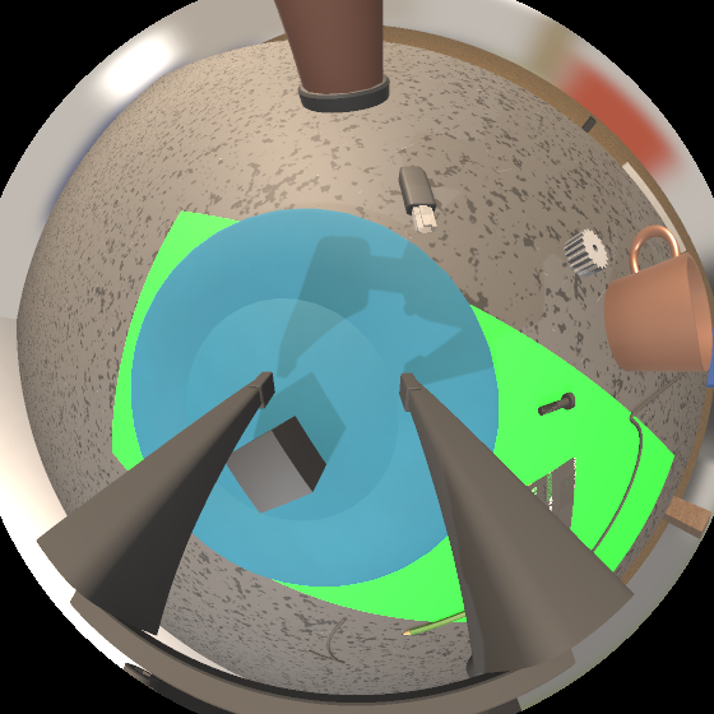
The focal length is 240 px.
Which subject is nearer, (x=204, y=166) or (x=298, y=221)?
(x=298, y=221)

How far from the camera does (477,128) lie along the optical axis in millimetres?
131

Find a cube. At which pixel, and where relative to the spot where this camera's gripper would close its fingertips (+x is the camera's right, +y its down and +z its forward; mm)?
(277, 466), offset (-24, 35, -23)

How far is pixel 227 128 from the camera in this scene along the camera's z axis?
0.491 ft

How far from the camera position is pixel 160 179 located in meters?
0.15

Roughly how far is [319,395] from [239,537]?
119 mm

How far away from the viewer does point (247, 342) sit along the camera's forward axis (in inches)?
5.19

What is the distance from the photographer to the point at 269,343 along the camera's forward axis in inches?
5.15

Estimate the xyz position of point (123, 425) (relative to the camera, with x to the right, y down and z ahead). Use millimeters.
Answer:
(-216, 63, 144)

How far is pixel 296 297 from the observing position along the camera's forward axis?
0.428 ft

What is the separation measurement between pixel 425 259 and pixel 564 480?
0.18 meters

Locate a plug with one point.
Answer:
[418,198]

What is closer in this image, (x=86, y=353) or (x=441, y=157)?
(x=441, y=157)

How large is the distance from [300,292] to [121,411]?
20.4 cm

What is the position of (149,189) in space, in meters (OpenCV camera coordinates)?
(-0.233, -0.189, 0.154)

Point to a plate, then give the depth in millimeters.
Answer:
(329,374), 128 millimeters

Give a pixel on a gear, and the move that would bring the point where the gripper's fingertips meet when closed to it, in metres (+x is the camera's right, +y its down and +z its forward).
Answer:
(585, 254), offset (0.169, -0.084, -0.014)

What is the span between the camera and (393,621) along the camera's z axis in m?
0.12

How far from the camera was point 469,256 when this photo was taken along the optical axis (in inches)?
5.08

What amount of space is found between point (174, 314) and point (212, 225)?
7.4cm

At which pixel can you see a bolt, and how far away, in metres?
(564, 403), 0.113 metres

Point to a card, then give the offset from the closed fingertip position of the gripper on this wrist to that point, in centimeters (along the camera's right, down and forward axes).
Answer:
(557, 491), offset (16.0, 8.7, -0.1)
